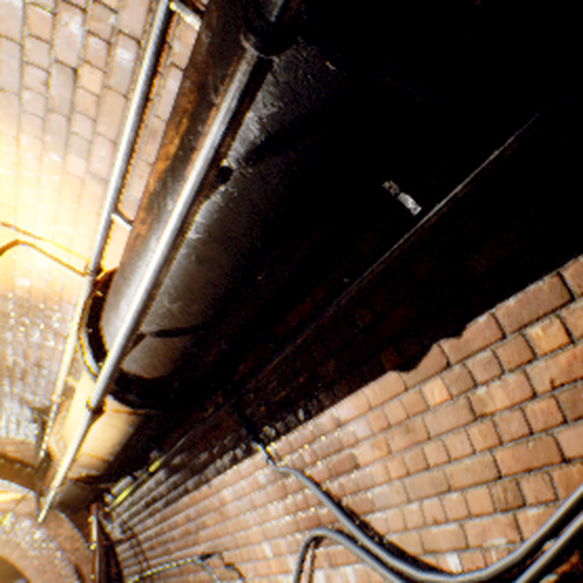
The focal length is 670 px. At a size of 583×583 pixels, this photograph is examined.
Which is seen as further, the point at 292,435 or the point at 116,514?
the point at 116,514

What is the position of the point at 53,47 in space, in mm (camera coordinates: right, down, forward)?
(-788, -852, 2426)

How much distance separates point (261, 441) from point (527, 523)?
1953 millimetres

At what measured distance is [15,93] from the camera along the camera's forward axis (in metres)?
2.73

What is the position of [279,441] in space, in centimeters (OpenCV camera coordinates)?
(-2, 75, 369)

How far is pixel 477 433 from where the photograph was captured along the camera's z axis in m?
2.15

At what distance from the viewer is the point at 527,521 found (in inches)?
79.0

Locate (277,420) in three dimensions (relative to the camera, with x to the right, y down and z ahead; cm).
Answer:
(-3, 63, 360)

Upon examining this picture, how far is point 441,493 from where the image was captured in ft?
7.96

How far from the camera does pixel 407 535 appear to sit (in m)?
2.70

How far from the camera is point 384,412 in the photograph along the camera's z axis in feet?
8.70

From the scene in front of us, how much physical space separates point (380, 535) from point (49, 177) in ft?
6.94

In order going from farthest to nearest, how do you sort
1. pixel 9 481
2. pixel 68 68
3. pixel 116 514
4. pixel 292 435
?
pixel 9 481 → pixel 116 514 → pixel 292 435 → pixel 68 68

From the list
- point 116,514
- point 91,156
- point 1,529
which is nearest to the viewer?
point 91,156

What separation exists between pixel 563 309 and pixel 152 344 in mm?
1247

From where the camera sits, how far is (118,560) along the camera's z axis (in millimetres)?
9819

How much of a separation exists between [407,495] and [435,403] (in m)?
0.51

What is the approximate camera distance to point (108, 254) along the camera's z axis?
368 cm

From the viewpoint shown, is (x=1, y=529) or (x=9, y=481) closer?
(x=9, y=481)

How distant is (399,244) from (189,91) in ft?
1.82

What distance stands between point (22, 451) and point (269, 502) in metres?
6.56

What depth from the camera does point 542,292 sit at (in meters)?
1.71
